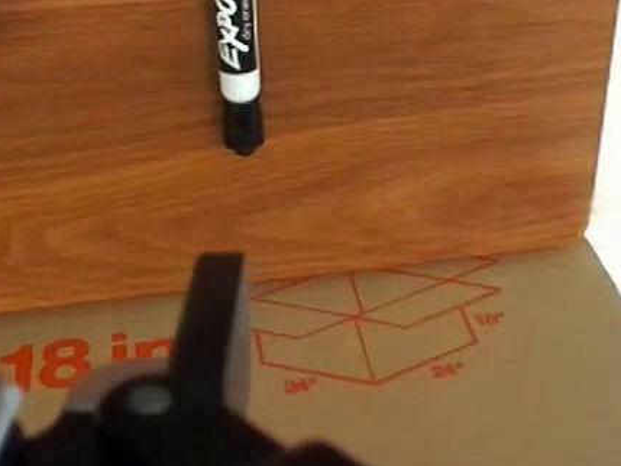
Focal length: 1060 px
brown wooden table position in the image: 427,117
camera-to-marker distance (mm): 423
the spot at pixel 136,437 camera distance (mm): 109
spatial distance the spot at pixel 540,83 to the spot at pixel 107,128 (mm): 197
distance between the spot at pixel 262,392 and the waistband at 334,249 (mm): Not visible.
